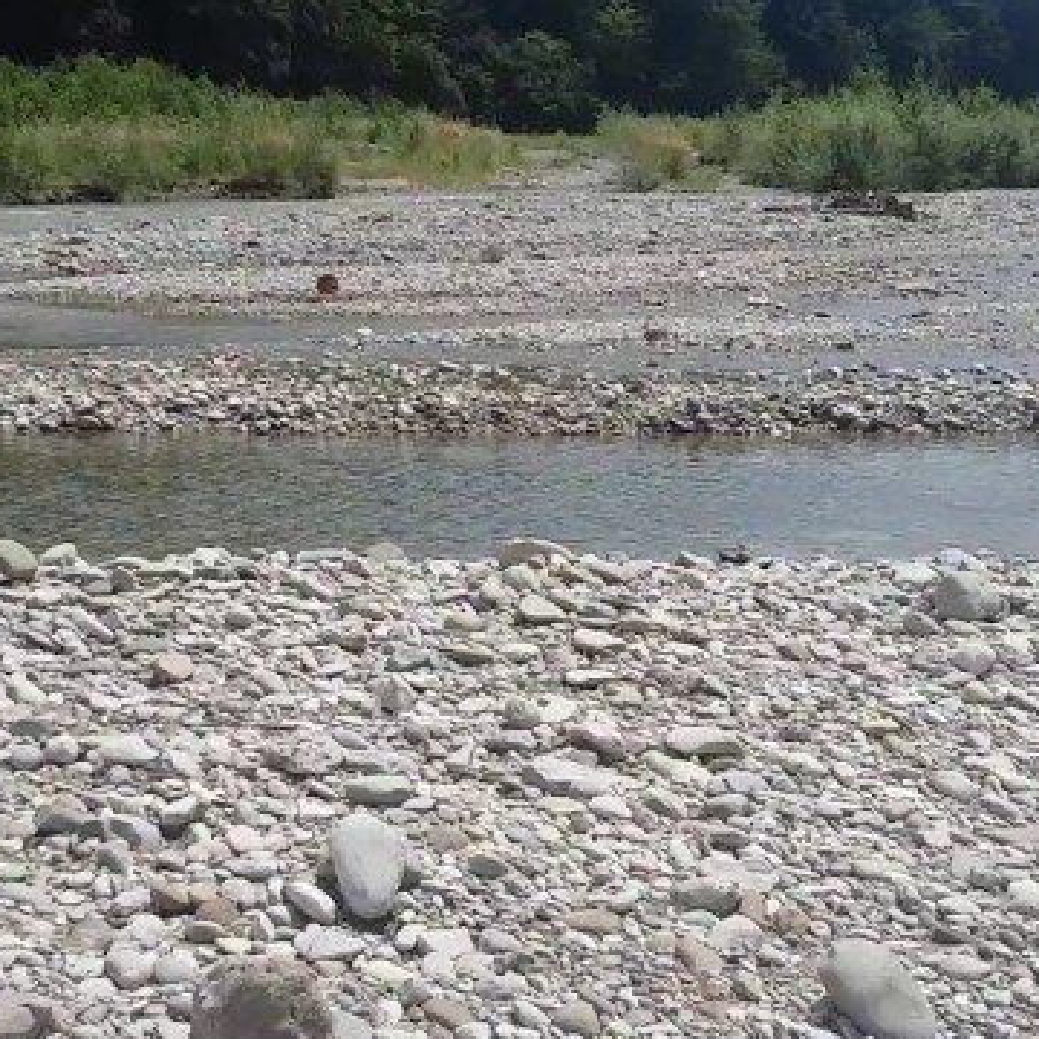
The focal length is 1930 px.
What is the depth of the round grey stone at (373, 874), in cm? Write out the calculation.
Opposite edges: (365, 812), (365, 923)
Physical size ≈ 30.7 cm
Size in the image = 923 − 812 = 111 px
Depth = focal length × physical size ÷ size in the image = 1930 × 30.7 ÷ 111 = 533.8 cm
